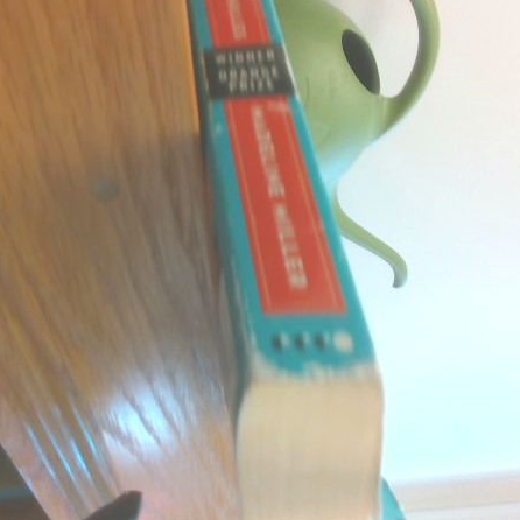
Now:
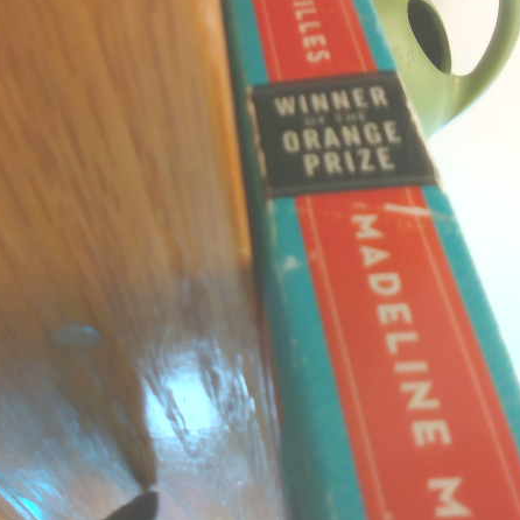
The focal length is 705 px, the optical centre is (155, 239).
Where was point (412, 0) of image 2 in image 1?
[345, 32]
